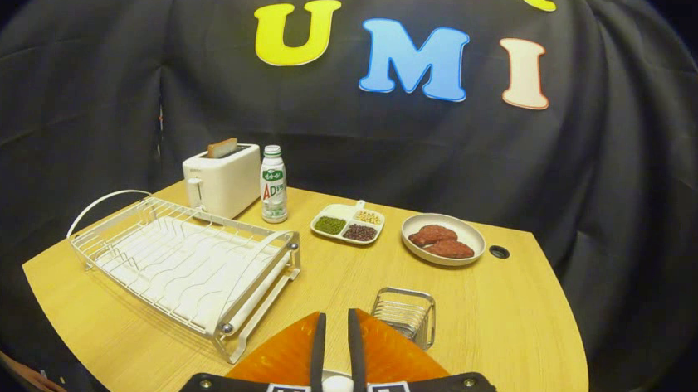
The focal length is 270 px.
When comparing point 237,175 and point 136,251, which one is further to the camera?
point 237,175

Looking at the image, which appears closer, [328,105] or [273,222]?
[273,222]

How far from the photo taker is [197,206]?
55.3 centimetres

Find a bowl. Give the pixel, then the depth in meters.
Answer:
(444, 238), 0.596 meters

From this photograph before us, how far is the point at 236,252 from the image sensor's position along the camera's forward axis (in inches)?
18.57

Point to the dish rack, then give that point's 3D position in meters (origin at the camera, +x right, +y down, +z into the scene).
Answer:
[184, 271], at (-0.291, 0.151, 0.402)

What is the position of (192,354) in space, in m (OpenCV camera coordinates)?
(-0.206, 0.237, 0.253)

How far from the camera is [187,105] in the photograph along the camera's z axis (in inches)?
34.06

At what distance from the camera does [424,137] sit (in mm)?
810

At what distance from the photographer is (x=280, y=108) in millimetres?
845

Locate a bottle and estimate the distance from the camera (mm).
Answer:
(273,184), 586 mm

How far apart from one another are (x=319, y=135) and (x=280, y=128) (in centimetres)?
13.9

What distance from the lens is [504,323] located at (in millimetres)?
348

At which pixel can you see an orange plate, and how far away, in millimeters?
(291, 359), 86 millimeters

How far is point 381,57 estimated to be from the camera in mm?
737

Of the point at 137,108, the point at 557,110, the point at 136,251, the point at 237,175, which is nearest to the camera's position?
the point at 136,251

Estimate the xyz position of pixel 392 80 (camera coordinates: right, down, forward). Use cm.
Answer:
(13.4, -40.7, 76.0)

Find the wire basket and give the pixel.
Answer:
(406, 312)

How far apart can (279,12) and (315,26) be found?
0.157 metres

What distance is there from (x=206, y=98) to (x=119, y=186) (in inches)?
21.10

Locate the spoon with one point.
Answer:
[337,388]

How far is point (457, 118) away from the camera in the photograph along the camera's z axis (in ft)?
2.516

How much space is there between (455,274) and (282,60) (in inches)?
34.05
